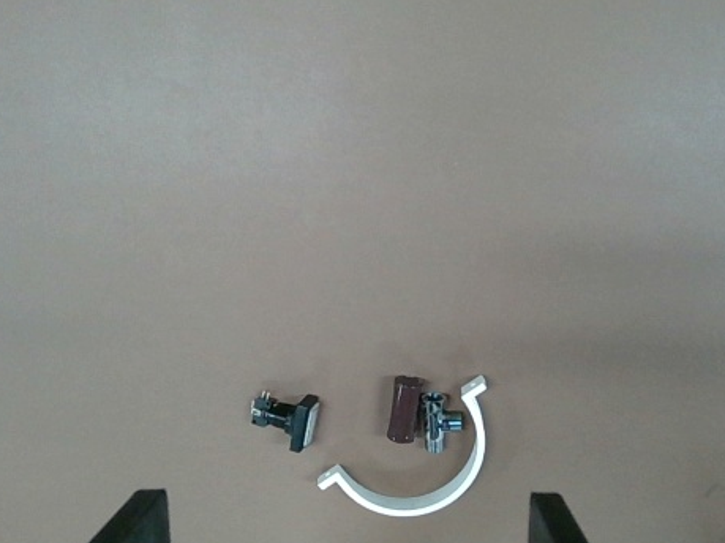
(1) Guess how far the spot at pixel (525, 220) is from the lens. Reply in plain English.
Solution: Roughly 57.2 cm from the viewpoint.
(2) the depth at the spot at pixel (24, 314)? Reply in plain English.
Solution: 62.1 cm, roughly.
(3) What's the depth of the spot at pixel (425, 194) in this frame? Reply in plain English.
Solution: Maybe 57.5 cm.
